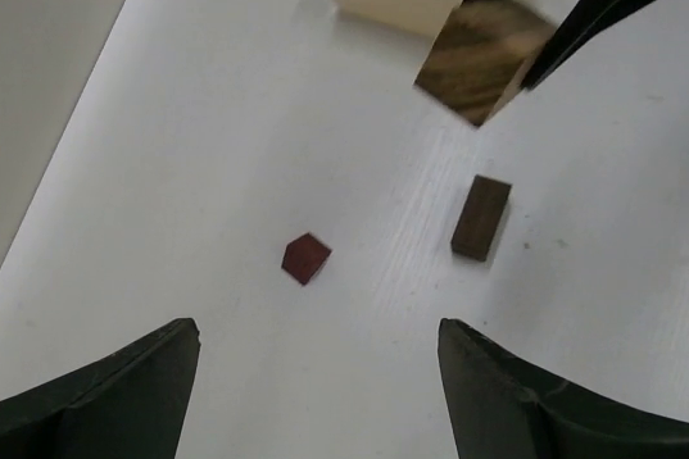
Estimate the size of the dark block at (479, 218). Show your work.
Physical size ≈ 6.3 cm
Endpoints: (466, 255), (494, 179)
Size in pixels = √((494 - 466)² + (255 - 179)²) = 81 px
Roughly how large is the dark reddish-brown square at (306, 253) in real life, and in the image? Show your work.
Physical size ≈ 3.8 cm
Endpoints: (290, 273), (318, 239)
Size in pixels = √((318 - 290)² + (273 - 239)²) = 44 px
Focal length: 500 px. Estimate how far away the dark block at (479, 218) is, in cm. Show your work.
Depth = focal length · physical size / size in pixels = 500 · 6.3 / 81 = 38.9 cm
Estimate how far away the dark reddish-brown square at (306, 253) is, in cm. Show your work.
Depth = focal length · physical size / size in pixels = 500 · 3.8 / 44 = 43.2 cm
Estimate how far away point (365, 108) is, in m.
0.459
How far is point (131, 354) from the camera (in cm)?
11.4
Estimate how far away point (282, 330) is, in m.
0.441
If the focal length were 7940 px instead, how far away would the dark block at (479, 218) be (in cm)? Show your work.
Depth = focal length · physical size / size in pixels = 7940 · 6.3 / 81 = 617.6 cm
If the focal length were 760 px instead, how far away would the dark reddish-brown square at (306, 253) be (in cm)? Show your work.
Depth = focal length · physical size / size in pixels = 760 · 3.8 / 44 = 65.6 cm
